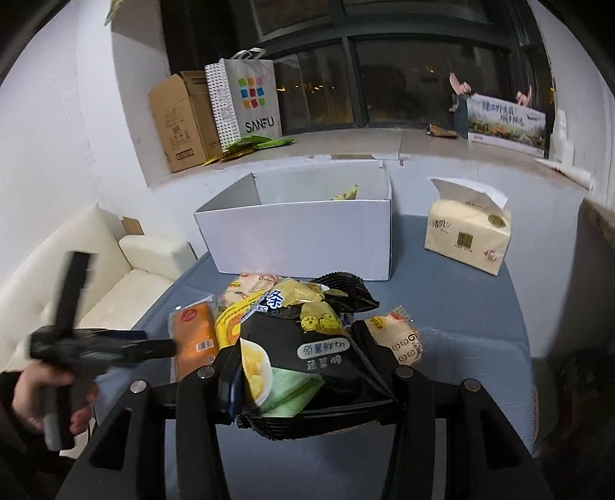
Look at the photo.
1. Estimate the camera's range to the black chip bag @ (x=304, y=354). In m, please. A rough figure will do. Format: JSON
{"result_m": 0.08}
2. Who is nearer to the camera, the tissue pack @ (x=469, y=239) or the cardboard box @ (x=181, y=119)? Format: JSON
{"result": "tissue pack"}
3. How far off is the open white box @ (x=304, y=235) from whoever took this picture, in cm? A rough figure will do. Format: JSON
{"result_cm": 30}
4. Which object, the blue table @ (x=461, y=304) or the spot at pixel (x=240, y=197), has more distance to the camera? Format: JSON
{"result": "spot at pixel (x=240, y=197)"}
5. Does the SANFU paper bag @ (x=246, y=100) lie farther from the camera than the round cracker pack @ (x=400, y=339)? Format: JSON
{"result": true}
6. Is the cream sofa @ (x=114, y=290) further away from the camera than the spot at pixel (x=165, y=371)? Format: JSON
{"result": true}
